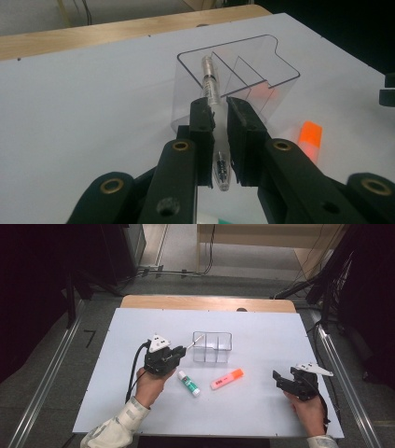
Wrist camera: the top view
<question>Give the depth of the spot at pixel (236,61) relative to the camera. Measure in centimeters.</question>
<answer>I'd say 23.6 centimeters.</answer>
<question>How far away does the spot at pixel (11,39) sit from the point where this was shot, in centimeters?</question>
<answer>The spot at pixel (11,39) sits about 33.8 centimeters away.</answer>
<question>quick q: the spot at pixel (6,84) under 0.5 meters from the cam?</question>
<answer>Yep</answer>
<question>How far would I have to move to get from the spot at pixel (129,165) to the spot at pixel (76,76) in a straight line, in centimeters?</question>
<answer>Close to 16.3 centimeters.</answer>
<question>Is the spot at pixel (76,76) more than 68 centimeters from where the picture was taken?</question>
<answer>Nope</answer>
